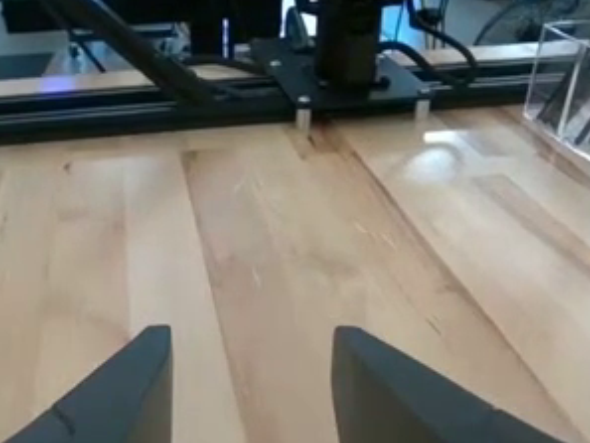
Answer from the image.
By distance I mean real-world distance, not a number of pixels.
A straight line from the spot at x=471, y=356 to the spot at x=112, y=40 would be 14.3 inches long.
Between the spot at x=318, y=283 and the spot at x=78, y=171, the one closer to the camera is the spot at x=318, y=283.
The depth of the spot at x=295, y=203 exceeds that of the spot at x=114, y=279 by 3.4 inches.
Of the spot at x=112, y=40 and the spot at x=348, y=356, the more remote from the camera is the spot at x=112, y=40.
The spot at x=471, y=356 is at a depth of 12.7 inches.
